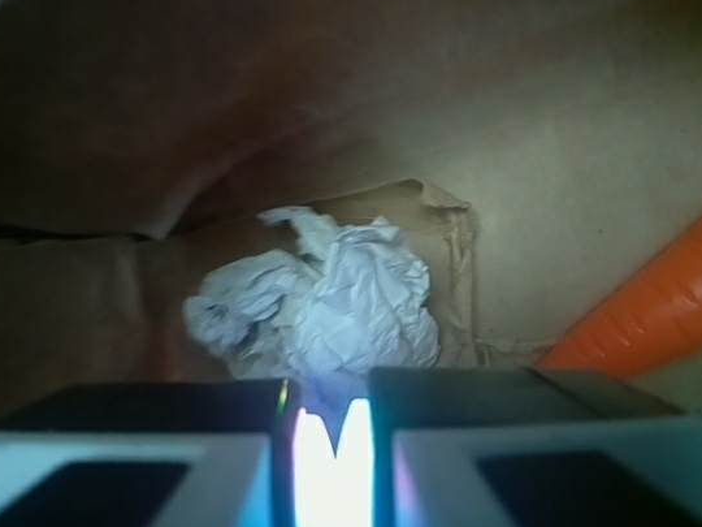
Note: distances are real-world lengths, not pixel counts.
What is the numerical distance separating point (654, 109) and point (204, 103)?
0.382ft

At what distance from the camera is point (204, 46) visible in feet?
0.28

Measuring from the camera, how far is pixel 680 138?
11.1cm

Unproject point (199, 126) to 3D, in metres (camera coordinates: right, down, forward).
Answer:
(-0.038, -0.034, 0.104)

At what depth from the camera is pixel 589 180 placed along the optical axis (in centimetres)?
11.8

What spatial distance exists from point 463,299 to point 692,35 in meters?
0.09

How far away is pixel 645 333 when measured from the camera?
102mm

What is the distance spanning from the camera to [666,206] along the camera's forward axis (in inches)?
4.46

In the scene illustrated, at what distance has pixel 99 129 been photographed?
8.7cm

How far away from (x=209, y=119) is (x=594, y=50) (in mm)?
103

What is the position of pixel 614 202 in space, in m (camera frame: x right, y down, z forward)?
(0.071, -0.016, 0.117)

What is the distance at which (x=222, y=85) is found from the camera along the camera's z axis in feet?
0.32

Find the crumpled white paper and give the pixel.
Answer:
(317,306)

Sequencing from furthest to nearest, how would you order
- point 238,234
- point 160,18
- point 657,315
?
point 238,234
point 657,315
point 160,18

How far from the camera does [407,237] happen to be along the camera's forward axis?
0.12 metres

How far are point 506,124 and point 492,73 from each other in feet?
0.05

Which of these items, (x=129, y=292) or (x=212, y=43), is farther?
(x=129, y=292)

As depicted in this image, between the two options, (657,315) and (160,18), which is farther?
(657,315)
